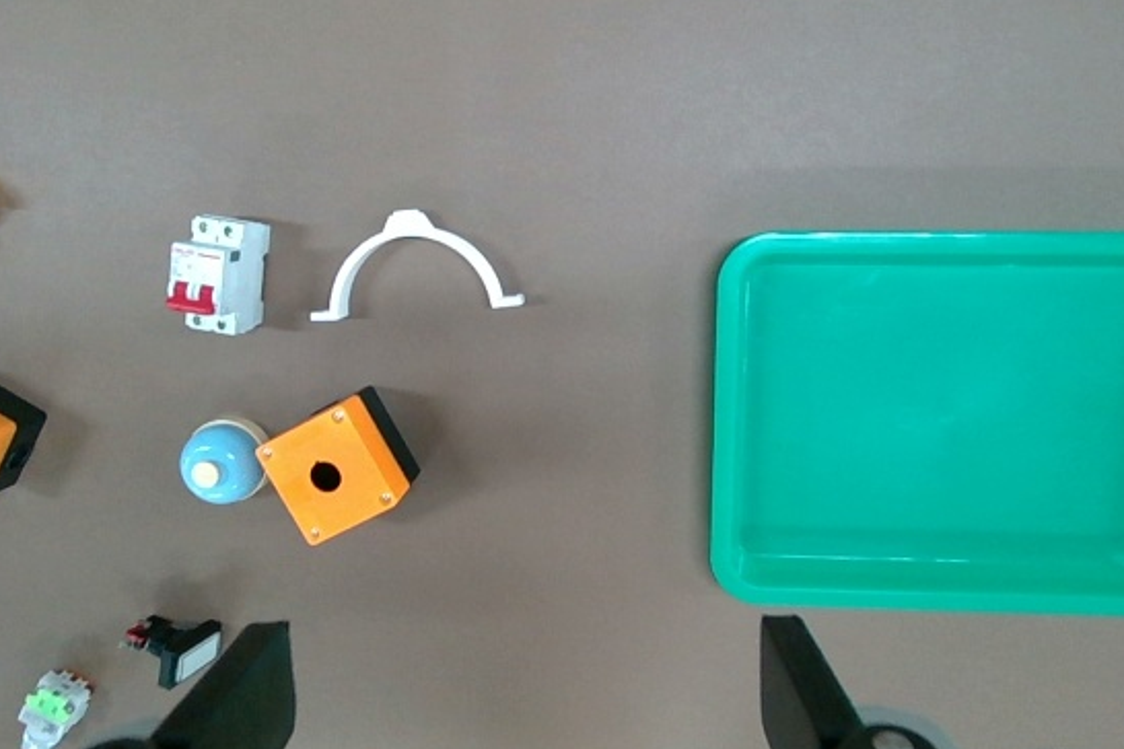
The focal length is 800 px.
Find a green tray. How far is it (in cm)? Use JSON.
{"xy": [970, 420], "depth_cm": 56.1}
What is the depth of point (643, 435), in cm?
58.3
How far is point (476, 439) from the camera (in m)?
0.595
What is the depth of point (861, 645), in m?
0.599
